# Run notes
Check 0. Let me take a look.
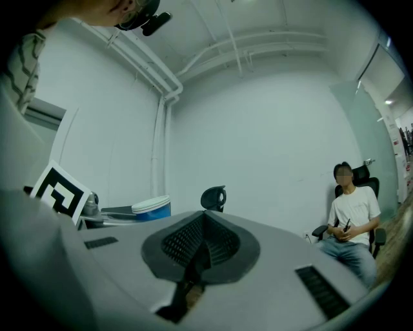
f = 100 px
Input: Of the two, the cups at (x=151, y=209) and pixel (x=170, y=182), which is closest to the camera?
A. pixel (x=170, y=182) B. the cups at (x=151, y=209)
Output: B. the cups at (x=151, y=209)
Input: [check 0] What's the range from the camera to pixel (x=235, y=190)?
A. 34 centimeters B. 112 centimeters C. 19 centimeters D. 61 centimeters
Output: B. 112 centimeters
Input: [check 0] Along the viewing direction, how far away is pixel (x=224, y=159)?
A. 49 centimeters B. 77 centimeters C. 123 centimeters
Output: C. 123 centimeters
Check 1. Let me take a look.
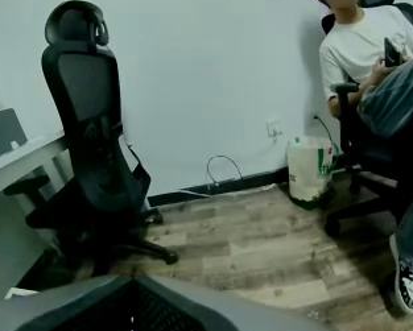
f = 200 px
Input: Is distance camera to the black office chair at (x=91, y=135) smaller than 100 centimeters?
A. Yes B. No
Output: A. Yes
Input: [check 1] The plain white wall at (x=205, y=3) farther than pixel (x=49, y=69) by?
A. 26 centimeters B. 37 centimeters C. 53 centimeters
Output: C. 53 centimeters
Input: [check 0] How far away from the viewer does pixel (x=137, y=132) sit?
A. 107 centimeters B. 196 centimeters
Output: A. 107 centimeters
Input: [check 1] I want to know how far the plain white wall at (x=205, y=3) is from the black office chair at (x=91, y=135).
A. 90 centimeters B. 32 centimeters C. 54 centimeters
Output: A. 90 centimeters
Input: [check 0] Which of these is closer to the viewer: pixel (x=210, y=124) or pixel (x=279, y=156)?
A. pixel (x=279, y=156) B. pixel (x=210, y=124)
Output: A. pixel (x=279, y=156)
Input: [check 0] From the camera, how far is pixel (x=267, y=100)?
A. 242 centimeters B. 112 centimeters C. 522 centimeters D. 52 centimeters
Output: B. 112 centimeters
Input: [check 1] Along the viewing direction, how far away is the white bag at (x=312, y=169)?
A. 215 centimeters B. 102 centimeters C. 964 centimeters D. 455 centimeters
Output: B. 102 centimeters
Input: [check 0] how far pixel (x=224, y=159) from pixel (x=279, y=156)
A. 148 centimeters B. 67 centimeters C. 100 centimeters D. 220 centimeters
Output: B. 67 centimeters
